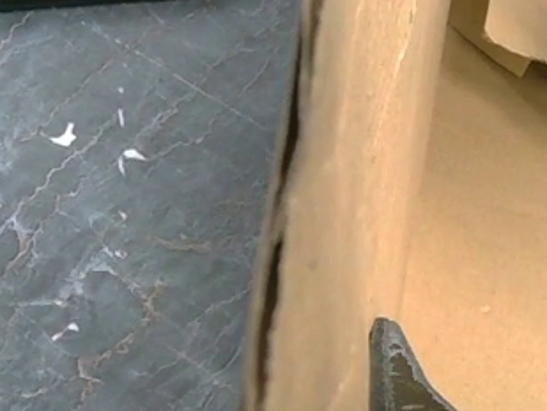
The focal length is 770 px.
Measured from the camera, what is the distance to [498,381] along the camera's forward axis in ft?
0.933

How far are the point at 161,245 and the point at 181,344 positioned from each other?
0.126 ft

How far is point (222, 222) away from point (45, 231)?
62mm

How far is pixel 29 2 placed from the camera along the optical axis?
31.9 centimetres

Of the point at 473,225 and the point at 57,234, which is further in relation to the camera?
the point at 473,225

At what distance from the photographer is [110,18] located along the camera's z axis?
332 mm

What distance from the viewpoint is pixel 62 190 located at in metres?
0.288

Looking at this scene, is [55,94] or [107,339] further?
[55,94]

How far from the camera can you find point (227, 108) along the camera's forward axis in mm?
323

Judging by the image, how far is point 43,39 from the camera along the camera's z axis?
0.319 m

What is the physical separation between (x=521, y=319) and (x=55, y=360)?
17.6 cm

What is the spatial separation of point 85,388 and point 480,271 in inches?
6.20

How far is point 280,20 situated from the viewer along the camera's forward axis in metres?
0.355

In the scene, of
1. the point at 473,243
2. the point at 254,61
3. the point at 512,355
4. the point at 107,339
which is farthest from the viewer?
the point at 254,61

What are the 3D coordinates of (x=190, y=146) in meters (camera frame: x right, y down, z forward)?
(-0.031, -0.023, 0.310)

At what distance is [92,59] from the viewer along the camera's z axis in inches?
12.59

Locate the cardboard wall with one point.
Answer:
(347, 135)

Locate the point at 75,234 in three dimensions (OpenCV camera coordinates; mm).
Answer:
(-69, 11, 281)
